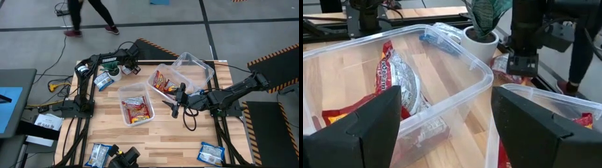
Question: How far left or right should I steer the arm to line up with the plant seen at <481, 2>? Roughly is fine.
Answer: Right: 11 cm

